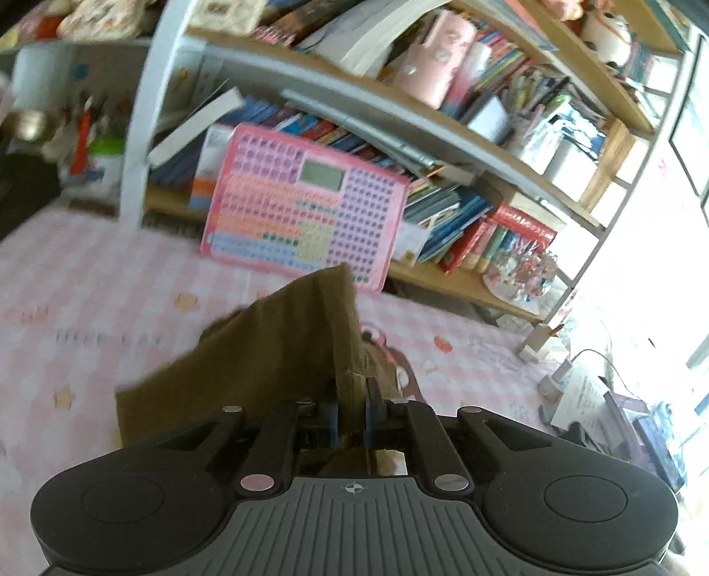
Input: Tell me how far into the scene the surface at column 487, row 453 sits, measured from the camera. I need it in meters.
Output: 0.07 m
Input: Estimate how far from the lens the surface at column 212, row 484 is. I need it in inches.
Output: 2 in
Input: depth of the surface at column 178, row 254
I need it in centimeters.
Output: 44 cm
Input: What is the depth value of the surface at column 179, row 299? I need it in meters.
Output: 0.38 m
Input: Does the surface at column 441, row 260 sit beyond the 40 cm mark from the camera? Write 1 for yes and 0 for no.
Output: 1
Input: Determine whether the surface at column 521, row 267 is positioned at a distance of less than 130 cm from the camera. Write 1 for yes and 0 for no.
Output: 1
